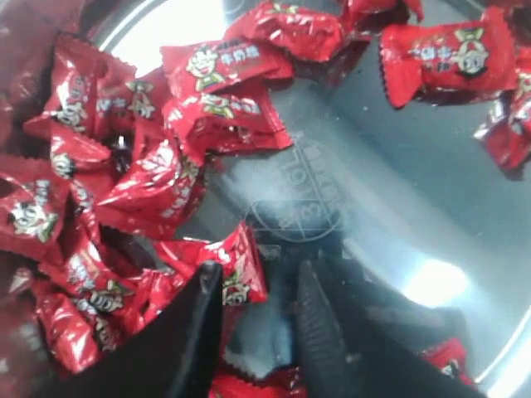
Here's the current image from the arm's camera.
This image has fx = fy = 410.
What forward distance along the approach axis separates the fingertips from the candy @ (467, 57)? Estimated 1.3 inches.
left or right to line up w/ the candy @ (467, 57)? It's right for the candy @ (467, 57).
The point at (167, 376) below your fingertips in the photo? Yes.
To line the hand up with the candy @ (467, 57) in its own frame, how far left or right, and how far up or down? It's 2.6 inches to the right and 2.5 inches up in the gripper's frame.
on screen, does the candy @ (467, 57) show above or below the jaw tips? The candy @ (467, 57) appears above the jaw tips in the photo.
